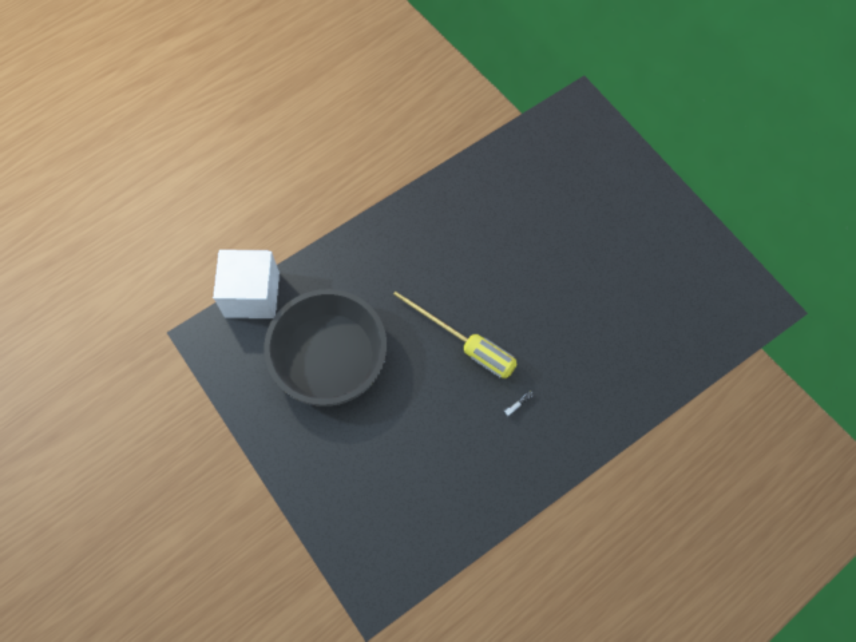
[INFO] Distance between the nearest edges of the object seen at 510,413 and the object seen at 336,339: 106 millimetres
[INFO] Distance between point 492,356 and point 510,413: 50 millimetres
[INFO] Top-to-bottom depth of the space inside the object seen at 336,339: 25 millimetres
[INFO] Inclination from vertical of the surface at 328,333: 90°
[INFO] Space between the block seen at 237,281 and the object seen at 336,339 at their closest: 8 millimetres
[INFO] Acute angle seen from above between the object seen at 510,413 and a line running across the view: 41°
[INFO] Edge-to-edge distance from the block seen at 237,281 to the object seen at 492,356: 102 millimetres
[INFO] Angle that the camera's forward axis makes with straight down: 22°
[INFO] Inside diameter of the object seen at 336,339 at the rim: 92 millimetres
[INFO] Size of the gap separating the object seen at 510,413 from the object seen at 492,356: 19 millimetres
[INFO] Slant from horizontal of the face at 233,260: 0°
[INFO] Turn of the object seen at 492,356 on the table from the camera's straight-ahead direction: 55°
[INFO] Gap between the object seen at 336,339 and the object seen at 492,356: 28 millimetres
